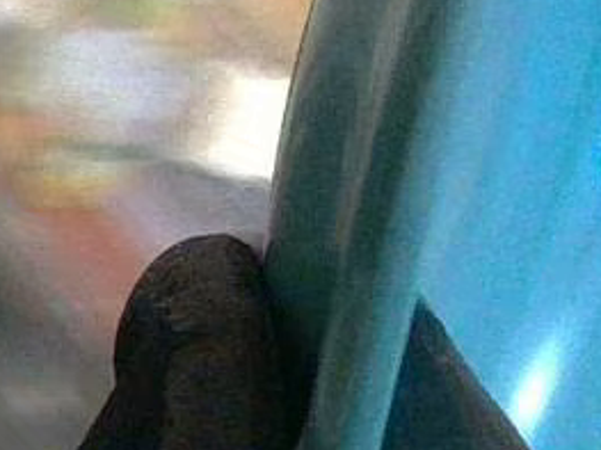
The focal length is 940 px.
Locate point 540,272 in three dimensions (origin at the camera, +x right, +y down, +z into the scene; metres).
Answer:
(0.048, 0.010, 0.195)

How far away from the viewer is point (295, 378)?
0.073 m

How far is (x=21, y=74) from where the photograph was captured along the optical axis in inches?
16.54

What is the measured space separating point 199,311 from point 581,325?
0.152 m

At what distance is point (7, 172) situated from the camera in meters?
0.414

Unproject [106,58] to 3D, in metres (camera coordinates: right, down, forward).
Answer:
(-0.090, -0.076, 0.418)

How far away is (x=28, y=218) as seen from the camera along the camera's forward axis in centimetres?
39.6

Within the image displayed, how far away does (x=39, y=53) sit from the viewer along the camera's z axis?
16.53 inches

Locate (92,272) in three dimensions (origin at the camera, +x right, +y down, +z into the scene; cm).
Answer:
(-9.3, 2.2, 40.6)

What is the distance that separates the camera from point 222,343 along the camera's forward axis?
0.072 meters

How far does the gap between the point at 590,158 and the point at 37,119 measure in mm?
290

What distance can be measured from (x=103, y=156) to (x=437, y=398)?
39.2cm

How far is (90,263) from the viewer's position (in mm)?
412

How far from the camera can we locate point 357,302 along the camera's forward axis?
0.211ft

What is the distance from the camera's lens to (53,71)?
0.414 meters

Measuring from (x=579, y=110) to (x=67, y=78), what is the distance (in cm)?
28.4
